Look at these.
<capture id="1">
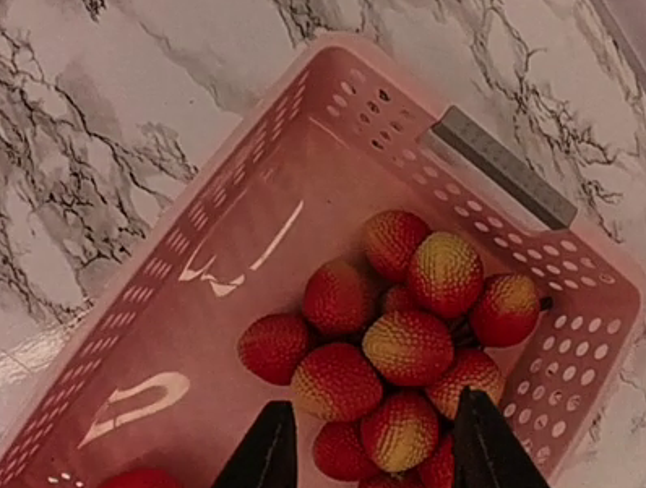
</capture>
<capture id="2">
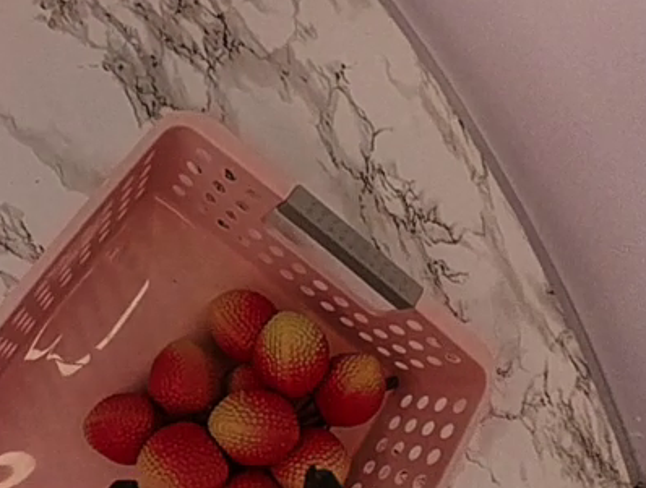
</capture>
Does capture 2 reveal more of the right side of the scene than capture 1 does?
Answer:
Yes
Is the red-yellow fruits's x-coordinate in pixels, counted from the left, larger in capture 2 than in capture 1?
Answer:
No
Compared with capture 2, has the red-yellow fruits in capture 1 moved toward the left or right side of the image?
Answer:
Right
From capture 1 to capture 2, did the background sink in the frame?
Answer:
Yes
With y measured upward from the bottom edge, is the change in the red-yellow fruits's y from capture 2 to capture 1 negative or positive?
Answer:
Positive
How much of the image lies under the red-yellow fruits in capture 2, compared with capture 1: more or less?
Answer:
Less
